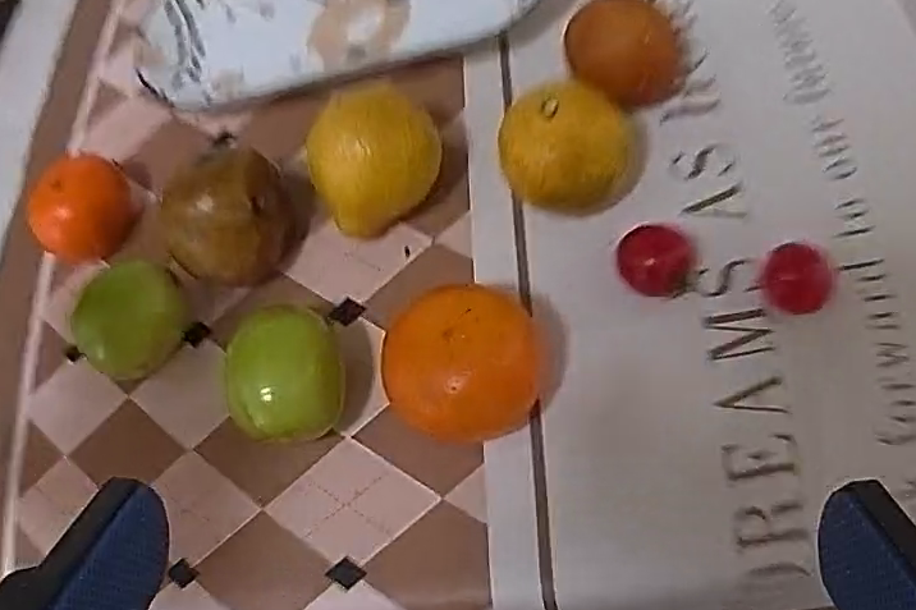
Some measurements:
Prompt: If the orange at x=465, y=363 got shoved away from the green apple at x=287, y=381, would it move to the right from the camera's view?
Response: Yes.

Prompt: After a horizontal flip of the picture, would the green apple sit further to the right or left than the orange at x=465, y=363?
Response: Right.

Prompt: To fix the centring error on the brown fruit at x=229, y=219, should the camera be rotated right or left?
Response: Left.

